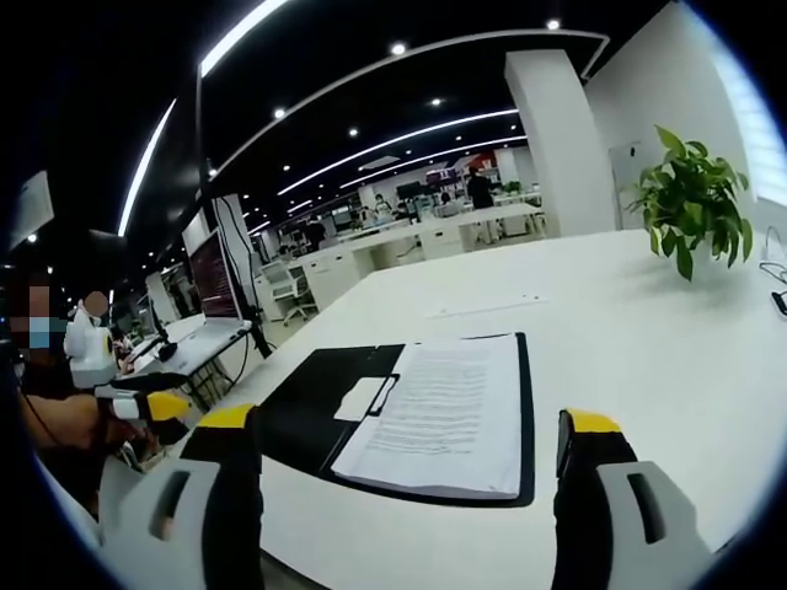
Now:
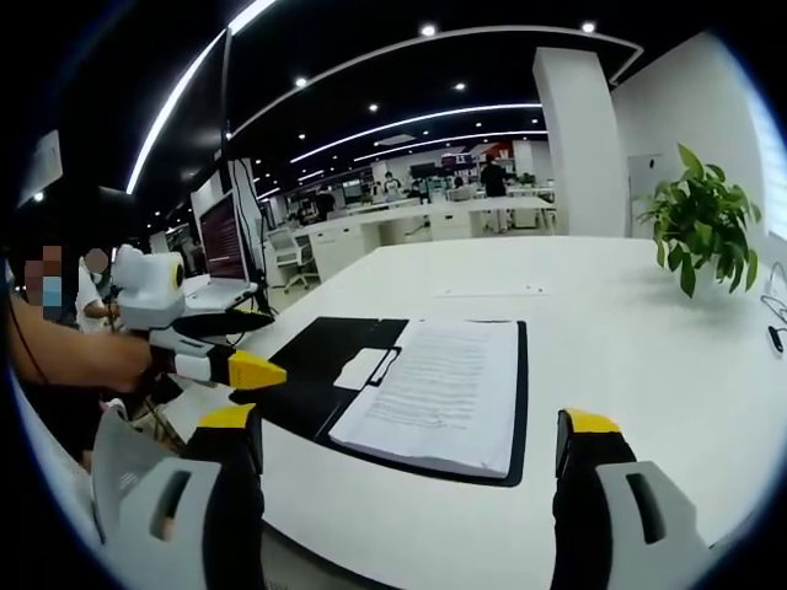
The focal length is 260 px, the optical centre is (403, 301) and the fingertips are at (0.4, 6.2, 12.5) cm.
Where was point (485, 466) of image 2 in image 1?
[493, 490]
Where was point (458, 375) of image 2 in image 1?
[458, 397]
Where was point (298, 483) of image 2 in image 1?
[303, 518]
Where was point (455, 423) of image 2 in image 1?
[459, 447]
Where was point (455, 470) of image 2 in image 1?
[462, 495]
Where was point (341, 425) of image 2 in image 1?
[343, 459]
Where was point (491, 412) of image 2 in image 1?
[496, 432]
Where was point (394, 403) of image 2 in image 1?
[395, 432]
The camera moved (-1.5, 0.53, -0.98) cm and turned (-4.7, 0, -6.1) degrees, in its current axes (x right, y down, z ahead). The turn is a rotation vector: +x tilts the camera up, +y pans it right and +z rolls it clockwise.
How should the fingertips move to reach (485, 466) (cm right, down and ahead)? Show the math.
In image 1: (493, 490)
Lens distortion: large, but it has little effect on this depth
With the camera's turn undone = (493, 490) rotated by (4.7, 0, 6.1) degrees = (470, 467)
Parallax in x = 470 − 485 = -15 px
Pixels from centre = 470 − 403 = 67 px
Depth = (focal length × move right − pixels from centre × move ahead) ÷ parallax = (260 × (-1.5) − 67 × (-0.98)) ÷ (-15) = (-390 − (-65.66)) ÷ (-15) = -324.34 ÷ (-15) = 21.6 cm
Right of the camera ≈ 8.3 cm
Down from the camera ≈ 16.9 cm
From the fingertips = (right, down, depth) − fingertips = (8.3, 16.9, 21.6) − (0.4, 6.2, 12.5) = (7.9, 10.7, 9.1) cm
Between the fingers? no
